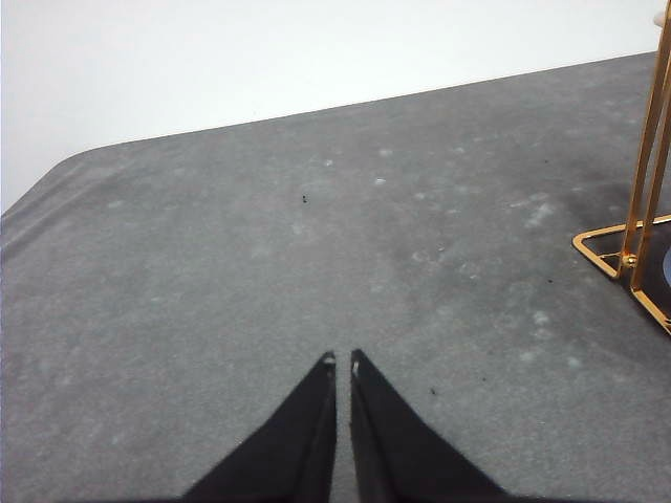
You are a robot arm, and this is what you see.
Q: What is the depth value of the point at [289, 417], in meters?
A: Its depth is about 0.09 m.
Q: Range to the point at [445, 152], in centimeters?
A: I'd say 51 cm.
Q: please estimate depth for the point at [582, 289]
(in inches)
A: 12 in.
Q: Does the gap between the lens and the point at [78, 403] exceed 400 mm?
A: no
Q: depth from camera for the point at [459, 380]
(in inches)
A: The depth is 10 in.
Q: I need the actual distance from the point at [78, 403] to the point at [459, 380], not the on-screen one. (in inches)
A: I get 9 in.
